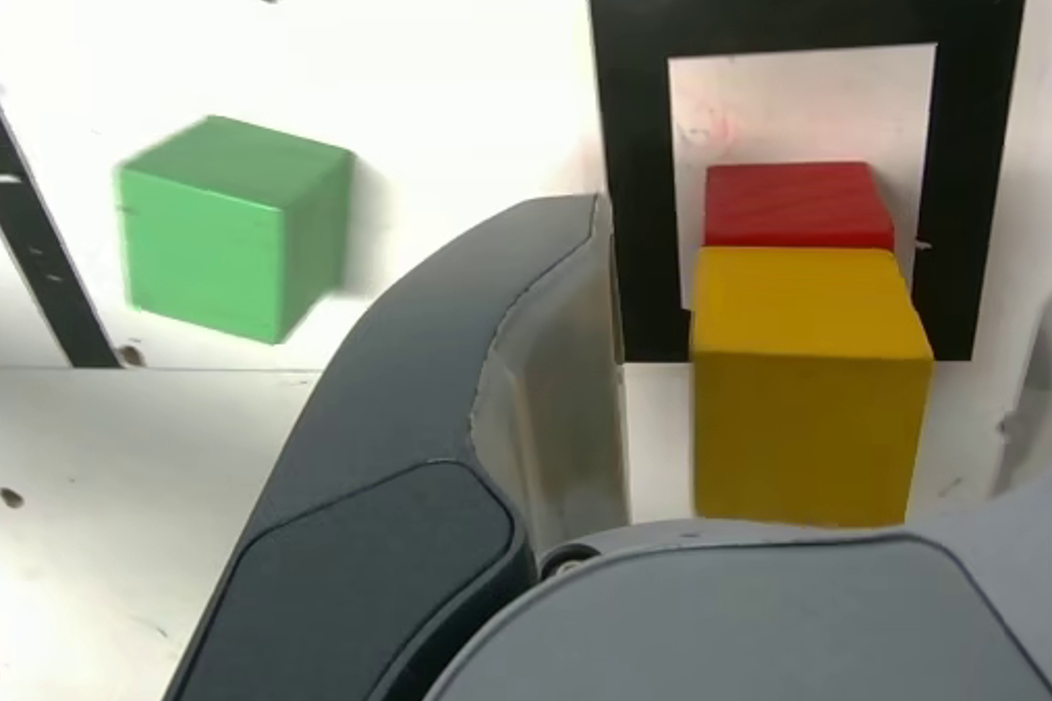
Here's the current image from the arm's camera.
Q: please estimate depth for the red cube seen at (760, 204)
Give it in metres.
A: 0.183 m.
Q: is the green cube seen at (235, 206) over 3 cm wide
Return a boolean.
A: True
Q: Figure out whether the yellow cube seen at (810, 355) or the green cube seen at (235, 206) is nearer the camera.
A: The yellow cube.
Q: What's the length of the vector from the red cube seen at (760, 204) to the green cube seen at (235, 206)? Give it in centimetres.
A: 12.0 cm.
